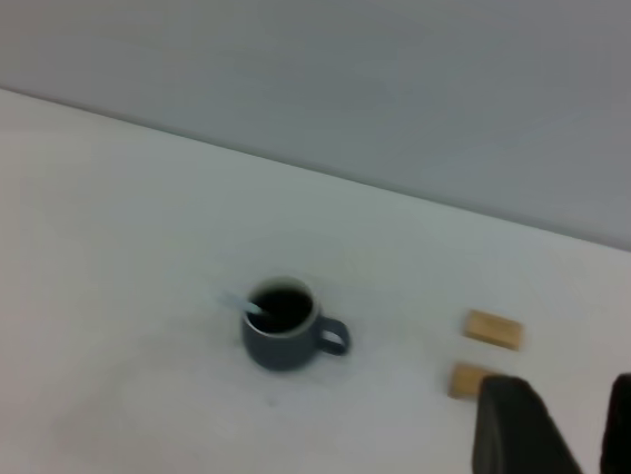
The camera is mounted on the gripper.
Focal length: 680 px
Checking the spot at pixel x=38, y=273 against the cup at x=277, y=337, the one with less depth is the cup at x=277, y=337.
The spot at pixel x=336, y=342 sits 74.3 centimeters from the camera.
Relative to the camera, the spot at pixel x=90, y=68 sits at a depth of 96.1 centimeters.
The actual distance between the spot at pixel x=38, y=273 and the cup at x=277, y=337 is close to 34.4 centimeters.
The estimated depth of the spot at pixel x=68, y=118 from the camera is 98.8 centimeters.
